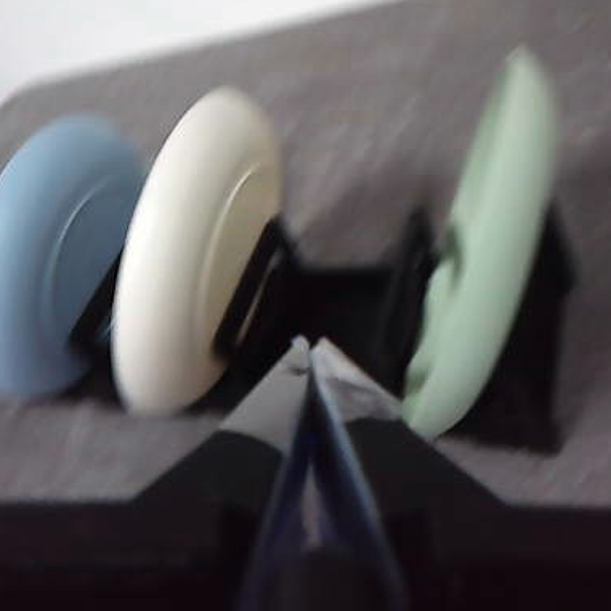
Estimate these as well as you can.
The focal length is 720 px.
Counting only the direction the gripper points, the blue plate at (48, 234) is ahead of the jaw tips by 29cm.
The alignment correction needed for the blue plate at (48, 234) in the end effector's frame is 16cm left and 9cm down.
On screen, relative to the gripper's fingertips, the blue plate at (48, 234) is higher.
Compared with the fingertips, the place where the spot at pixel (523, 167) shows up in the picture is higher.
